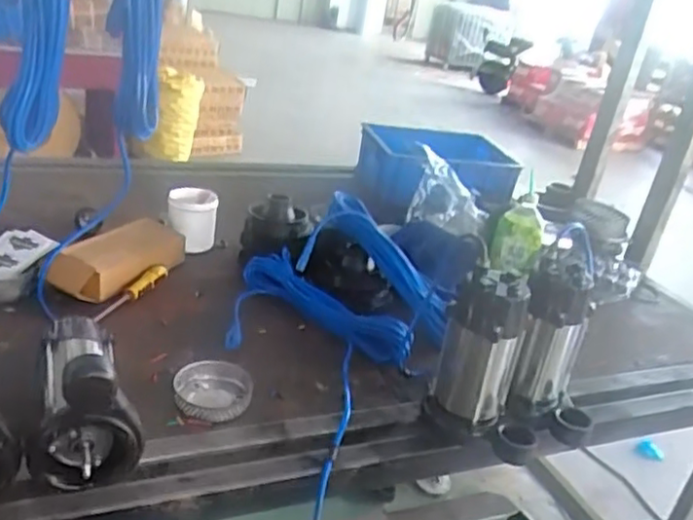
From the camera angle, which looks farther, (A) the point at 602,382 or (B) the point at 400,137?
(B) the point at 400,137

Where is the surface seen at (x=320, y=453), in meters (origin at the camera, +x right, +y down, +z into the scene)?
(-0.033, 0.247, 0.855)

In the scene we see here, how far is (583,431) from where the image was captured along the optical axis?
0.940 m

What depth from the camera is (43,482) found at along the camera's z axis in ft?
2.391

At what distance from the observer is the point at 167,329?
3.473ft

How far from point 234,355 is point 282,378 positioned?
0.293 feet

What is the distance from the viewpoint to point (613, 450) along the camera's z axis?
84.18 inches

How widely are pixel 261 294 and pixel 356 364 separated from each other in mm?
227

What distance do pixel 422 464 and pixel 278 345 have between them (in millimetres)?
295

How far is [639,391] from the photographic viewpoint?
1124 millimetres

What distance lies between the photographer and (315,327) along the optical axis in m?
1.108

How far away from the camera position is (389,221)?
1.451 metres

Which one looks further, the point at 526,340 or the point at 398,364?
the point at 398,364

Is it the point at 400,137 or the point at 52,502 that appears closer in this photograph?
the point at 52,502

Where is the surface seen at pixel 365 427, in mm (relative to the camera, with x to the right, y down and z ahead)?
(27, 238, 955)

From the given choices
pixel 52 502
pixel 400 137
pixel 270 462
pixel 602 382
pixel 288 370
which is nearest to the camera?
pixel 52 502

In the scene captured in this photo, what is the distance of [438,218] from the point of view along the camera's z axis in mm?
1483

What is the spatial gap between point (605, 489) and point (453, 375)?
3.933 feet

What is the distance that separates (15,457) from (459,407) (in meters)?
0.541

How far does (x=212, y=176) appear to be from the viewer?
1.603m

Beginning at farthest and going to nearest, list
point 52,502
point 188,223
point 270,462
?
1. point 188,223
2. point 270,462
3. point 52,502

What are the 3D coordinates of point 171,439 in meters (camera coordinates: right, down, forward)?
(-0.222, 0.228, 0.848)

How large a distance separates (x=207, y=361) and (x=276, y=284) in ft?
0.793
